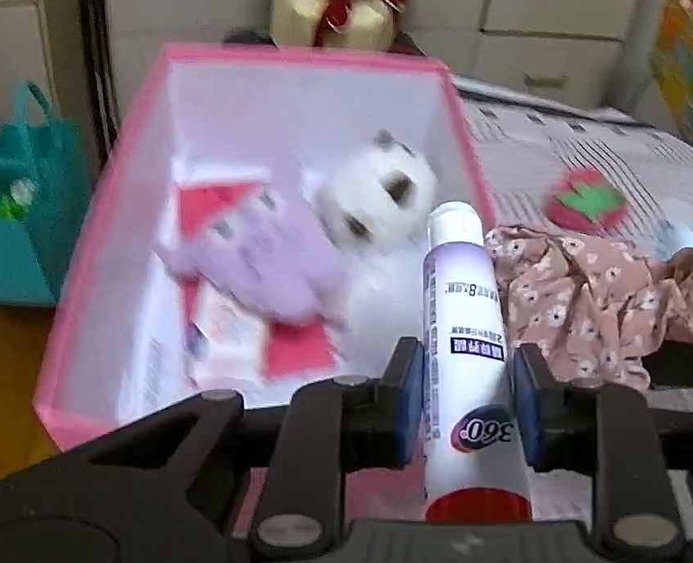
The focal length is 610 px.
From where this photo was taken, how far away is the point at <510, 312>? 18 centimeters or so.
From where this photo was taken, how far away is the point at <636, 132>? 63 centimeters or so.
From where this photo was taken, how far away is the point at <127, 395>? 33 centimeters or so.
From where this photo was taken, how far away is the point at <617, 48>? 117 centimeters or so.
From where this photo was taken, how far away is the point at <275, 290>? 33 centimeters or so.
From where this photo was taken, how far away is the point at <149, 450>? 9 centimeters or so.
